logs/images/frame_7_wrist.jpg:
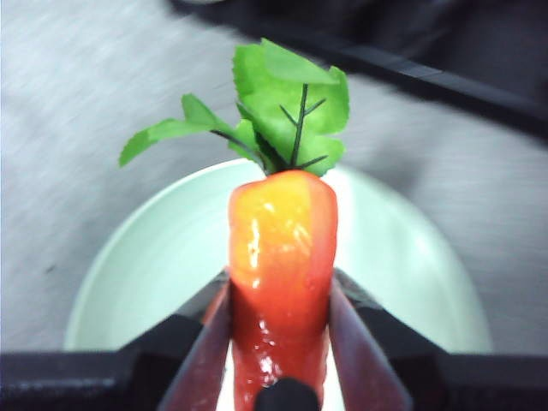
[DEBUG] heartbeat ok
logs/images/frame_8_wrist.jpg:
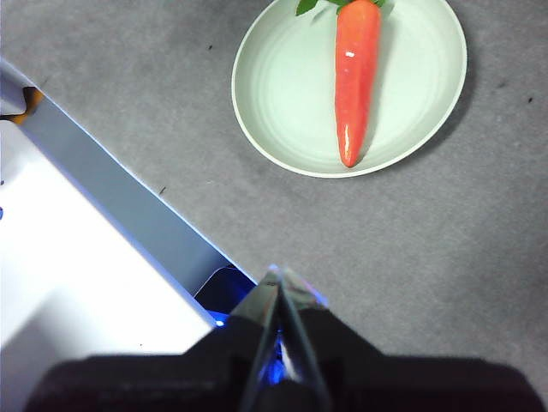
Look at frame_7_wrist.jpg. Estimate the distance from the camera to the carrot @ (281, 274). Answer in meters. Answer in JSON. {"value_m": 0.108}
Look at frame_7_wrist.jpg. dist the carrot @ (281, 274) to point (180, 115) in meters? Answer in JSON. {"value_m": 0.217}
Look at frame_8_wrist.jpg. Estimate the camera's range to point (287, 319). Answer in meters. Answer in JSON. {"value_m": 0.107}
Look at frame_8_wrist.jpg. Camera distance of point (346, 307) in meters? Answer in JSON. {"value_m": 0.307}
